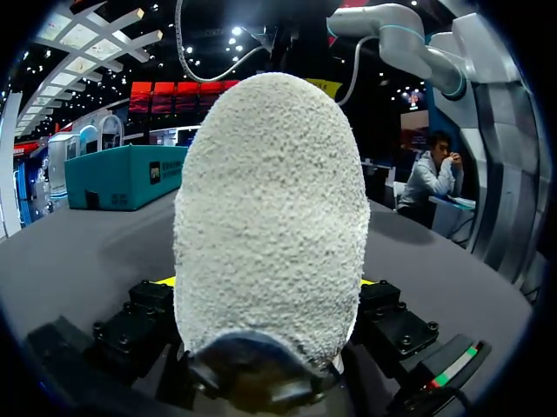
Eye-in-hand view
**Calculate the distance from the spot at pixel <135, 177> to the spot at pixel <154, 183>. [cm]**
8.7cm

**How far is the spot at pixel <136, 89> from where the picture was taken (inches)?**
141.7in

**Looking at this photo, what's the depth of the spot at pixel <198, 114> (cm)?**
461.0cm

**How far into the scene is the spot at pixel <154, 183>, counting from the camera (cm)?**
39.5cm

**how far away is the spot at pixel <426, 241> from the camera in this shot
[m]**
0.225m

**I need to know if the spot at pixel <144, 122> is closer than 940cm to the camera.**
yep

